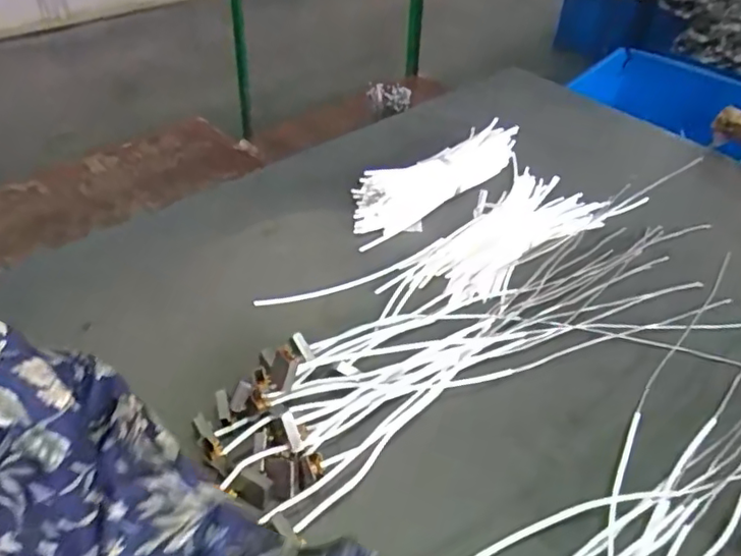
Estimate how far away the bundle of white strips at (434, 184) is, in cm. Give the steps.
Endpoints: (353, 217), (512, 152)
True span ≈ 24.3 cm
Span in the image = √((512 − 353)² + (217 − 152)²) = 172 px
Focal length ≈ 620 px
Distance = focal length × true span ÷ span in the image = 620 × 24.3 ÷ 172 = 87.6 cm
